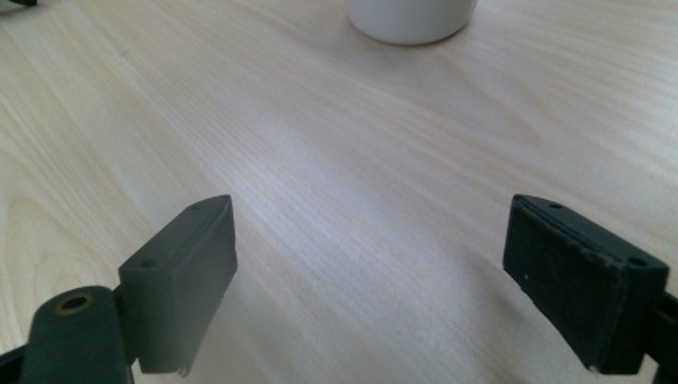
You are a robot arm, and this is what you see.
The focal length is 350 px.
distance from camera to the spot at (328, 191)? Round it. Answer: Its depth is about 14 centimetres.
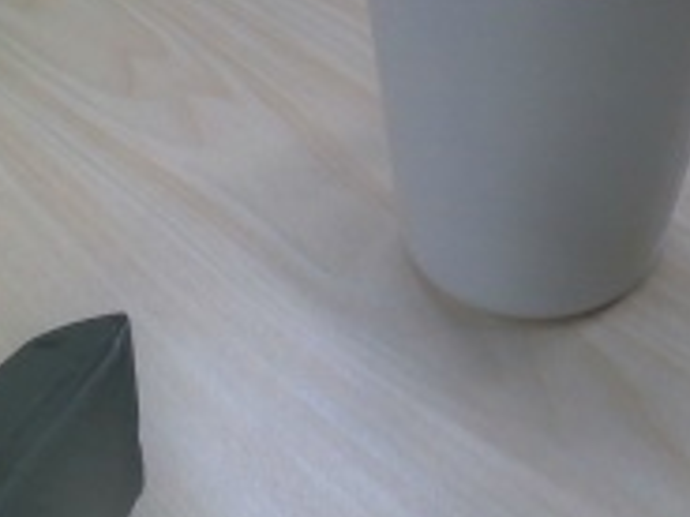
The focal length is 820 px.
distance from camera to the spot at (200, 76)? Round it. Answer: Its depth is about 29 centimetres.
